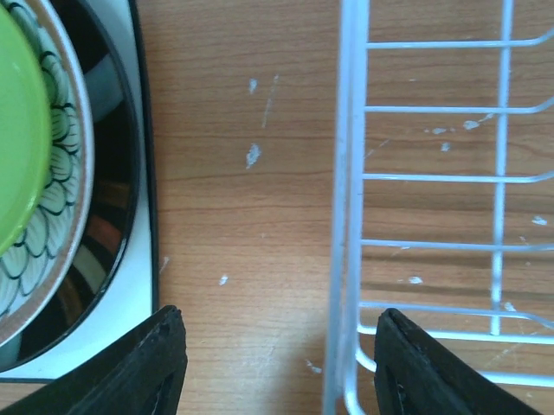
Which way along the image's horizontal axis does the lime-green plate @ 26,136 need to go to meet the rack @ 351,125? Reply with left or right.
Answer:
right
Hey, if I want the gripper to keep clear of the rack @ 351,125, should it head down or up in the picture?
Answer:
down
